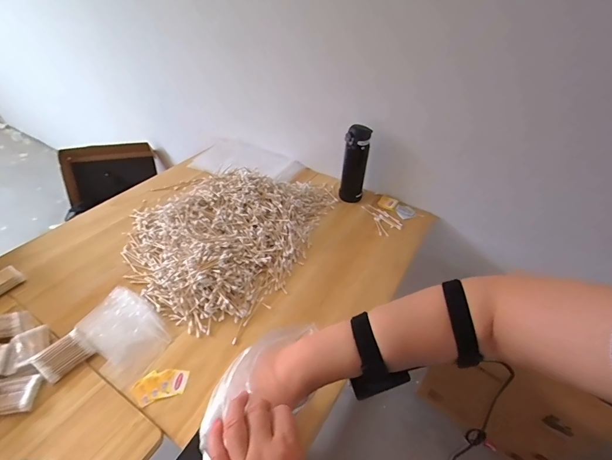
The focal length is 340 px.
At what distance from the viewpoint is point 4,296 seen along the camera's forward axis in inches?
26.77

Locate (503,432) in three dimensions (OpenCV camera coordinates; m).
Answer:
(0.527, 0.540, 0.914)

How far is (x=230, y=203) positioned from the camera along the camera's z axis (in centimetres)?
83.1

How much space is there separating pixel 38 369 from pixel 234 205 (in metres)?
0.47

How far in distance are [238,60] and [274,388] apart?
1302 millimetres

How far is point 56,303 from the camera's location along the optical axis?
2.287 feet

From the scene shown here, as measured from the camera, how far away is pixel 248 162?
1.23 meters

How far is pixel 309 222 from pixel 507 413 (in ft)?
2.31

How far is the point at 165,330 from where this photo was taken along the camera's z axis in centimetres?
63.9

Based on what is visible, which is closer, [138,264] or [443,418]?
[138,264]

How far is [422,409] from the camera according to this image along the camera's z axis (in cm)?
102.0

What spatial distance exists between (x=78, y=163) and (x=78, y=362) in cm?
116.3

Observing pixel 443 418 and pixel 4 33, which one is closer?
pixel 443 418

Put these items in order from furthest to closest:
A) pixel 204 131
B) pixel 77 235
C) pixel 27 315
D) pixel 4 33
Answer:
1. pixel 4 33
2. pixel 204 131
3. pixel 77 235
4. pixel 27 315

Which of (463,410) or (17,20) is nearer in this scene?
(463,410)

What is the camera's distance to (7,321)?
24.19 inches

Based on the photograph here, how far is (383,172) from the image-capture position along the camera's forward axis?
0.91m

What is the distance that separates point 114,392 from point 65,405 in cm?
7.0

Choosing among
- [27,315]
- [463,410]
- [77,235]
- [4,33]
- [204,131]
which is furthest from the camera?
[4,33]

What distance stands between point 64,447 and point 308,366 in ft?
1.33

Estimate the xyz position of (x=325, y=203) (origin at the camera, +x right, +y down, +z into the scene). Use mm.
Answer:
(54, -75, 962)

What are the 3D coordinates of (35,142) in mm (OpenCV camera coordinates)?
(-1712, -555, 2163)

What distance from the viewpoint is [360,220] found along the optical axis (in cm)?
92.0
